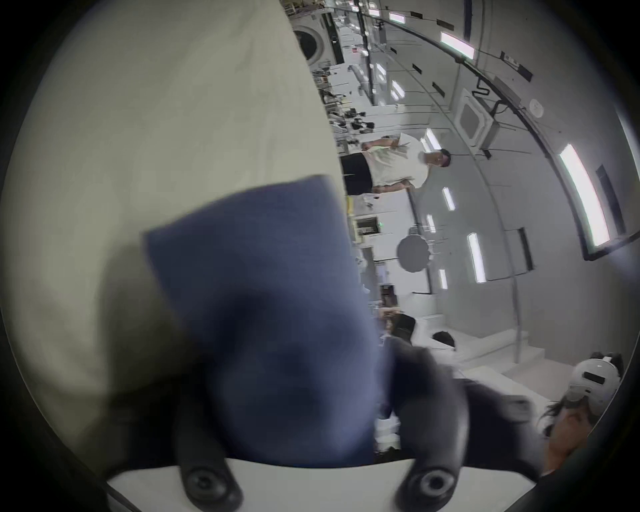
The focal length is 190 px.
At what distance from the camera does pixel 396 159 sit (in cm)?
163.4

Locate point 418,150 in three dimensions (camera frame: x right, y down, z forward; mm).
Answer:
(1008, -1094, 1585)

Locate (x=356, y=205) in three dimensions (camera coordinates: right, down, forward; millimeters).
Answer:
(1024, -1450, 5191)

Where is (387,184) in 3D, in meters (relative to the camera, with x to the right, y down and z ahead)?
(0.708, -0.757, 1.818)

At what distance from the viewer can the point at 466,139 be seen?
104.82 inches

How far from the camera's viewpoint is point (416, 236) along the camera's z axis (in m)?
3.71

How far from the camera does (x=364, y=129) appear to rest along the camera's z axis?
4.22 meters

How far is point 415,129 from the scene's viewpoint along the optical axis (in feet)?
19.30

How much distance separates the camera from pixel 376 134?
20.620 feet

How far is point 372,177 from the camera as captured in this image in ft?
5.69

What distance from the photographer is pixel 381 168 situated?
1.69 metres

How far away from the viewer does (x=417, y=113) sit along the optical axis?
5.21 metres
